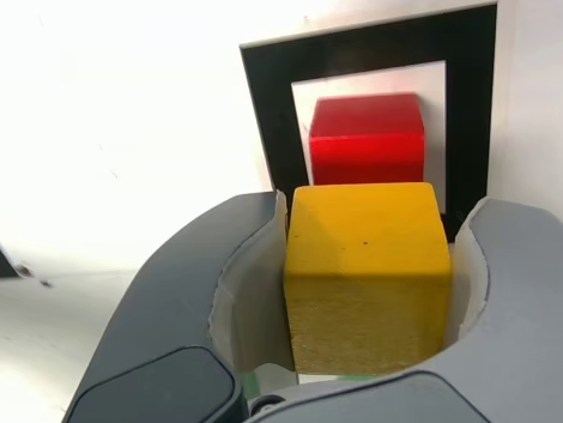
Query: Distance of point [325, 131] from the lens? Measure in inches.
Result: Approximately 6.8 in.
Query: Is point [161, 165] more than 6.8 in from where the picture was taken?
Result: yes
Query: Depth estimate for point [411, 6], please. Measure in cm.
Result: Close to 17.7 cm.
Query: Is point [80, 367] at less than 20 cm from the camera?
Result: no
